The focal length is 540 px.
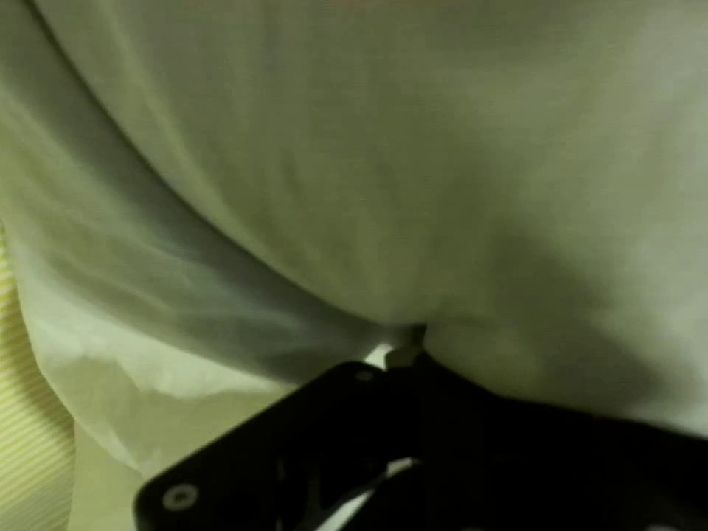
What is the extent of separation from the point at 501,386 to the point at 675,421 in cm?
3.0

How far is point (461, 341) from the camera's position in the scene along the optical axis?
112mm

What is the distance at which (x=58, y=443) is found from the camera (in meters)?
0.34

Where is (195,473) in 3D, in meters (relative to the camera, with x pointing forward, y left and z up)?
(0.089, 0.026, -0.035)

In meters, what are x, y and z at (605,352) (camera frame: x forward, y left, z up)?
(0.093, -0.043, -0.015)

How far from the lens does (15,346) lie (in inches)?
10.88

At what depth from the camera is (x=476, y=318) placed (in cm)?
10.7

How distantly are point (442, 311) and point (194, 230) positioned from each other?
0.237 feet

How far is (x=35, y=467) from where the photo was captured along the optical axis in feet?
1.09

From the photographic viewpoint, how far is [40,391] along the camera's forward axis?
0.30 m

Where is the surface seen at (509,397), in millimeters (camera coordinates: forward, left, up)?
(105, -30, -26)

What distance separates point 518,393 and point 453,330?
0.02 metres

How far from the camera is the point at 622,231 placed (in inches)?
3.22

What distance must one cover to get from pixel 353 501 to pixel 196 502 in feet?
0.14

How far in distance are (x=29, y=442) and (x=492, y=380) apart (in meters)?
0.32

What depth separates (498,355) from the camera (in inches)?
4.17

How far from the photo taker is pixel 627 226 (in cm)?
8.1
